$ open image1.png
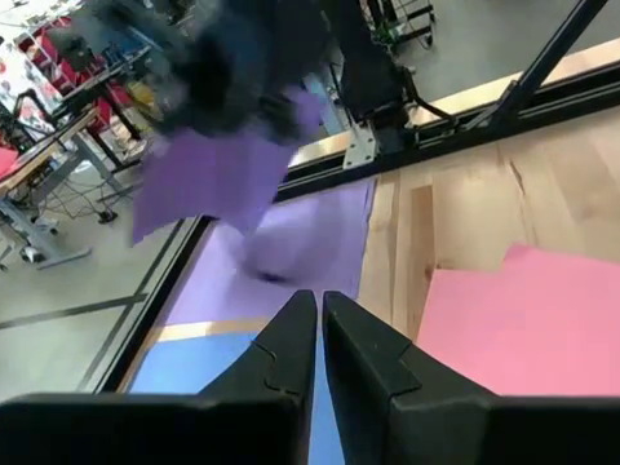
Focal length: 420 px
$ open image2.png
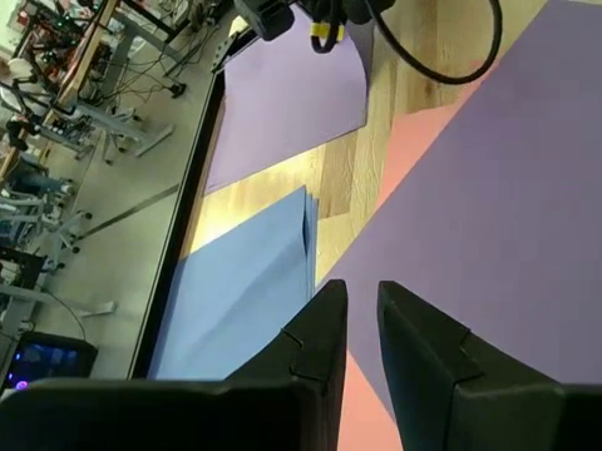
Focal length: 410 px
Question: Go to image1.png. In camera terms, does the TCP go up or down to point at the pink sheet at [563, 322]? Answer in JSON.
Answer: {"estimate": "down"}

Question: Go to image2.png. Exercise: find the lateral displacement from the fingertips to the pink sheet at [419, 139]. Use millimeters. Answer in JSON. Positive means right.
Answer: {"right_mm": 74}

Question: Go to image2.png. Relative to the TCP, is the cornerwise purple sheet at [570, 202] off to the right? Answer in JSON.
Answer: {"estimate": true}

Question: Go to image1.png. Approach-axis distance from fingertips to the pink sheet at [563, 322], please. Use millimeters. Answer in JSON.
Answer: {"estimate_mm": 198}

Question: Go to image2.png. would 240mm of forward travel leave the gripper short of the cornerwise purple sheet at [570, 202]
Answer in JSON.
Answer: {"estimate": false}

